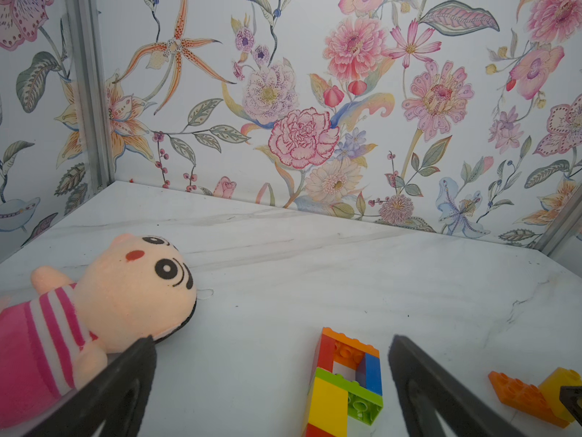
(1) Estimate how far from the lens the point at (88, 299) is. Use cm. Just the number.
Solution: 19.4
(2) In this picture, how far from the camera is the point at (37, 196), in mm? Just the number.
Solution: 388
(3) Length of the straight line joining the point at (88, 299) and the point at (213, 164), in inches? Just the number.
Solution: 16.1
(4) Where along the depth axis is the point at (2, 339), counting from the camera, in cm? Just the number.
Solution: 16.4
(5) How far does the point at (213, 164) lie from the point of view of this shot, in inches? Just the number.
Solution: 22.0
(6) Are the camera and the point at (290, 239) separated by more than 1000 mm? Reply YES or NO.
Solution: NO
